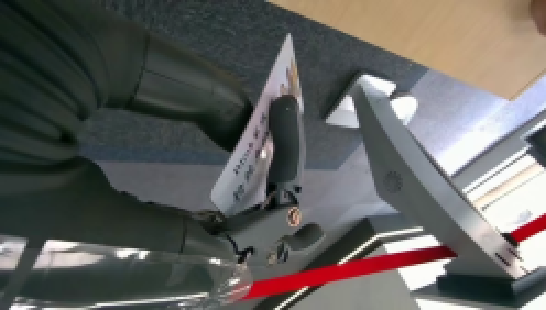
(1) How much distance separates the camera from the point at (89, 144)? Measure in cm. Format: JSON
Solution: {"estimate_cm": 107.5}
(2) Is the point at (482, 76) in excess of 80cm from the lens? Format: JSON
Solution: {"estimate": false}
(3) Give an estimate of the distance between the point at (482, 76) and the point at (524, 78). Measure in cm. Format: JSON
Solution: {"estimate_cm": 9.0}
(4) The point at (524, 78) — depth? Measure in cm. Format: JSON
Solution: {"estimate_cm": 37.6}
